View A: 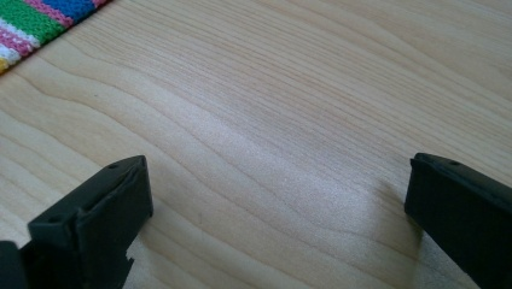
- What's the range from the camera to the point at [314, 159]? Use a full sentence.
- From where the picture was taken, the point at [314, 159] is about 4.1 inches away.
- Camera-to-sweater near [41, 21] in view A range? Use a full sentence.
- Seen from the camera, the sweater near [41, 21] in view A lies at a depth of 5.3 inches.
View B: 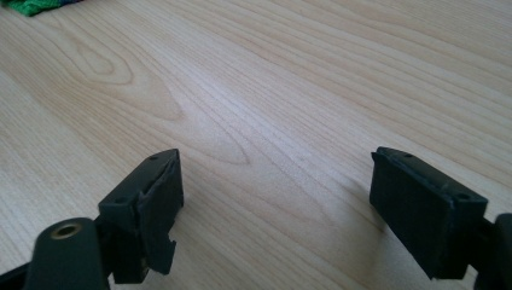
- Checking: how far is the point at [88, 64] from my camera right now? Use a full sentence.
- The point at [88, 64] is at a depth of 5.6 inches.
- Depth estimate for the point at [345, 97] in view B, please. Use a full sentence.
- The camera's distance to the point at [345, 97] in view B comes out to 5.1 inches.
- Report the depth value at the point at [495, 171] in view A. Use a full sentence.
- From the lens, the point at [495, 171] in view A is about 4.0 inches away.
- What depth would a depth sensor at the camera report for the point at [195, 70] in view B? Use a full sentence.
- Relative to the camera, the point at [195, 70] in view B sits at a depth of 5.5 inches.
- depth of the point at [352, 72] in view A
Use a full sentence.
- The camera is separated from the point at [352, 72] in view A by 4.9 inches.
